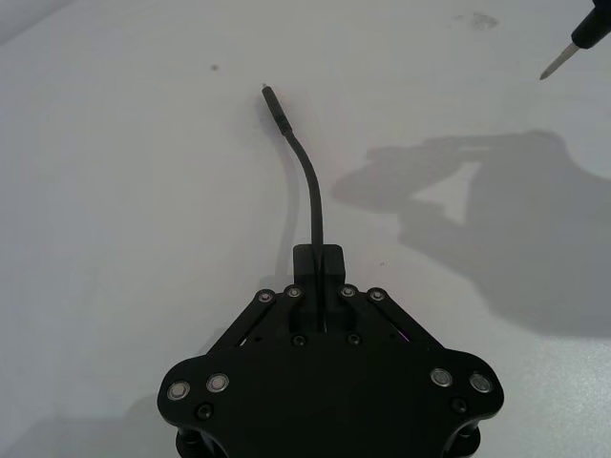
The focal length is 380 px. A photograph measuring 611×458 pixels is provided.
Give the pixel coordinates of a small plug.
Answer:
(272, 98)

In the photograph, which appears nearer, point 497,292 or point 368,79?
point 497,292

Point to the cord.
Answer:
[314,186]

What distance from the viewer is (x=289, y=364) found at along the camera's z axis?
0.349ft

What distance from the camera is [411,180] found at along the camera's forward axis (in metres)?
0.207

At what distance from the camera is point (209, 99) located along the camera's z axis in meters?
0.247

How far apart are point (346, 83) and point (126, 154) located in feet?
0.472

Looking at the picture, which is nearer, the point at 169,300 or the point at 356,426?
the point at 356,426

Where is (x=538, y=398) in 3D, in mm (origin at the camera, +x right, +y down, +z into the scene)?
(98, 71, 156)

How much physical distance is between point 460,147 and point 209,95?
0.163 m

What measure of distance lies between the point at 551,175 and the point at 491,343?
0.110m

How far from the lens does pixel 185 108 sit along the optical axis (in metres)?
0.241

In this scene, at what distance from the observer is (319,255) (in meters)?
0.164

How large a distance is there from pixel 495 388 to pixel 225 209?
14.8 cm

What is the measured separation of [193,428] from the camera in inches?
3.60

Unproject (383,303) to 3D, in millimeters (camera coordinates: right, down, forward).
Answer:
(31, 29, 147)

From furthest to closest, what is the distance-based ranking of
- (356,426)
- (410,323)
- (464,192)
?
(464,192), (410,323), (356,426)

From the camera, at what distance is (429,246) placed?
18.7 centimetres

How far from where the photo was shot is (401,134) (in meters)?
0.223
